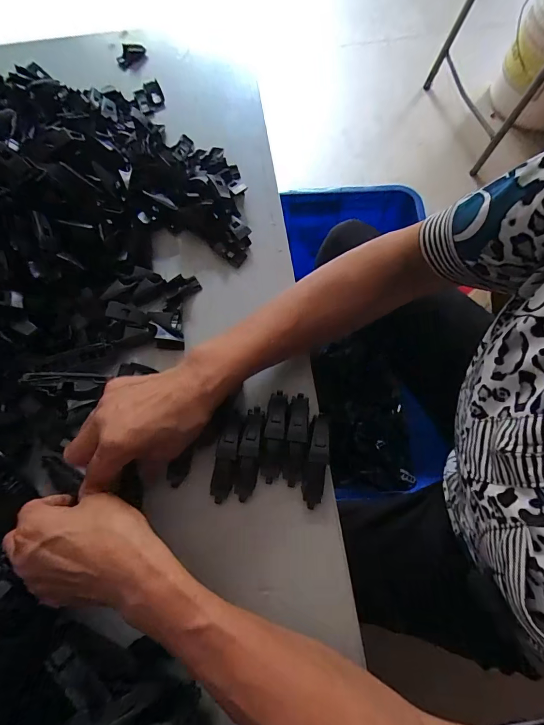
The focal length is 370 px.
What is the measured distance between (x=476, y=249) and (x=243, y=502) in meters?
0.273

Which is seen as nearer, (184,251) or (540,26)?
(184,251)

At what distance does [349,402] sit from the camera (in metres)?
0.813

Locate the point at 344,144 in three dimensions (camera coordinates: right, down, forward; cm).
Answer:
(25.7, -77.3, 129.8)

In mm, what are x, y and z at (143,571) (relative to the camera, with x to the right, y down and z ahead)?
(-82, 134, 234)

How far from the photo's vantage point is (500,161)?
3.712 feet

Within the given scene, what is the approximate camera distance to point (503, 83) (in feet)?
3.688

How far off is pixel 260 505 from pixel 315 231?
66.7 centimetres

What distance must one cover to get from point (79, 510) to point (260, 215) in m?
0.341

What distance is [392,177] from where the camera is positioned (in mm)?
1345

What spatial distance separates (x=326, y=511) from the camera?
0.320 metres

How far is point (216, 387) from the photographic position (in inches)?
11.56

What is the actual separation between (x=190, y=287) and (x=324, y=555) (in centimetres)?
28.8

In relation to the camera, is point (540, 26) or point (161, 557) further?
point (540, 26)

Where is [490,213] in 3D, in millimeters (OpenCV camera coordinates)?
(148, -101, 248)

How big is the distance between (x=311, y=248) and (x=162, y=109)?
47.0 cm

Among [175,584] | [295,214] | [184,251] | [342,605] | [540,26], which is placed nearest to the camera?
[175,584]

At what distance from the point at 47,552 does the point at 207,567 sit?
0.404 feet

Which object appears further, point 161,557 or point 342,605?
point 342,605

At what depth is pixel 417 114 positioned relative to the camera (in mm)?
1189

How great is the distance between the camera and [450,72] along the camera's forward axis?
1.197 meters

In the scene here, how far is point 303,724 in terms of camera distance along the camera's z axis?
0.677ft

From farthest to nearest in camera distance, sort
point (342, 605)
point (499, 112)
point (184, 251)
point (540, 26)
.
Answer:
point (499, 112), point (540, 26), point (184, 251), point (342, 605)
